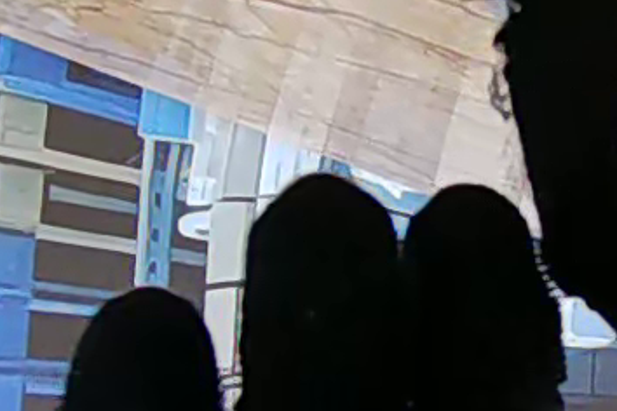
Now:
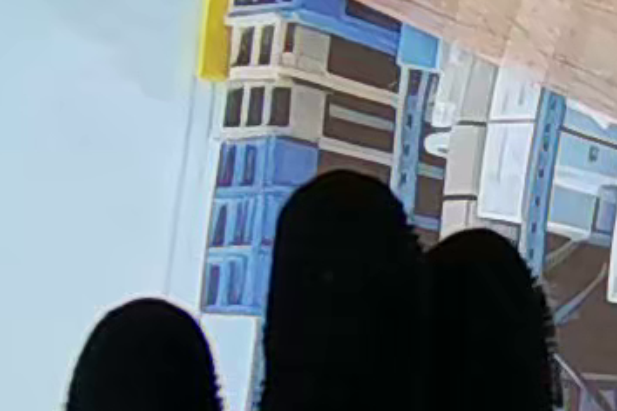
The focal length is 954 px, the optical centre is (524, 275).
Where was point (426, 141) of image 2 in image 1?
[179, 223]
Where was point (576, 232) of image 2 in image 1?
hidden
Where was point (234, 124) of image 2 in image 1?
out of view
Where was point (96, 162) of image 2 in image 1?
out of view
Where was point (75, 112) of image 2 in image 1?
out of view
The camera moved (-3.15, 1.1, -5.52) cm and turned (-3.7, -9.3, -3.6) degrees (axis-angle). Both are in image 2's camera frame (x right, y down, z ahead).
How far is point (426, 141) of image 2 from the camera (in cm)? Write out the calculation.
Same point in image 1: (179, 223)
Lens distortion: small
With the camera's turn undone = (179, 223) rotated by (3.7, 9.3, 3.6) degrees = (350, 148)
Disparity in x = 350 - 426 = -76 px
Pixels from centre = 350 - 524 = -174 px
Depth = (focal length * move right - pixels from centre * move ahead) / disparity = (954 * (-3.15) - (-174) * (-5.52)) / (-76) = (-3005.1 - 960.48) / (-76) = -3965.58 / (-76) = 52.2 cm
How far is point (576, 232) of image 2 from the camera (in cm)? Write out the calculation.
Same point in image 1: hidden, so can't triangulate
Depth ~ 61.3 cm
